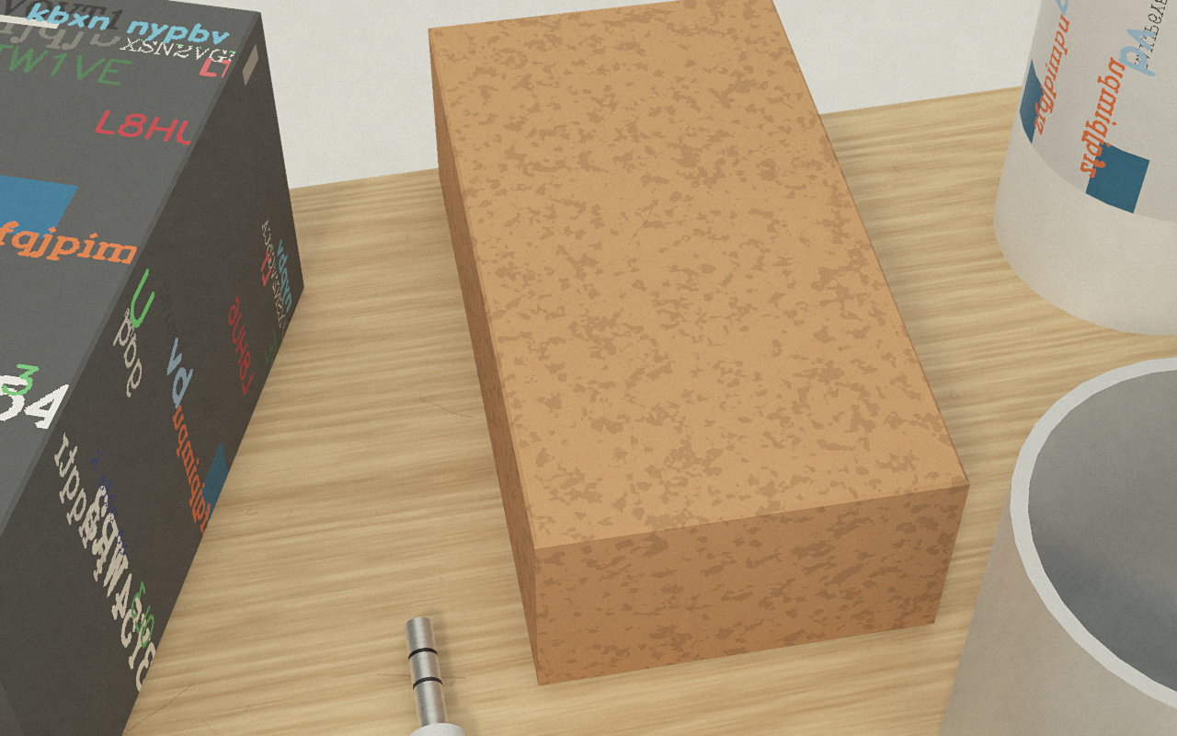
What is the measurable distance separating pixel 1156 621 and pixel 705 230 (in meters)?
0.131

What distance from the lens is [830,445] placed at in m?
0.385

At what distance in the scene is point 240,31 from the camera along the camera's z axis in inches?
16.27

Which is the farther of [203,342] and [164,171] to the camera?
[203,342]

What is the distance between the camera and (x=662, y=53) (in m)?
0.469

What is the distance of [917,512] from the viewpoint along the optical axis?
383mm

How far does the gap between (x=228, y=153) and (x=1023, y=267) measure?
0.690ft

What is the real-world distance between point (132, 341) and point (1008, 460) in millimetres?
211

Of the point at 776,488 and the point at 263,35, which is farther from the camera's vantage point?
the point at 263,35

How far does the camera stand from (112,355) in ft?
1.184

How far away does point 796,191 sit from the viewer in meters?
0.436

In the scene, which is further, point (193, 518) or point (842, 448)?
point (193, 518)

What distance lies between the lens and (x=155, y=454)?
393mm

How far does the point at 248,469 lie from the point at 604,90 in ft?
0.419

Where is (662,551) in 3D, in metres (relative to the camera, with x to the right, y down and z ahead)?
(0.015, 0.037, 0.377)

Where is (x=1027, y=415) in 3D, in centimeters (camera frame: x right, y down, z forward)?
(10.9, 1.2, 45.9)

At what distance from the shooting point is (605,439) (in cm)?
38.6

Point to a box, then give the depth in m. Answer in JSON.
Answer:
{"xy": [683, 342], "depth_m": 0.404}
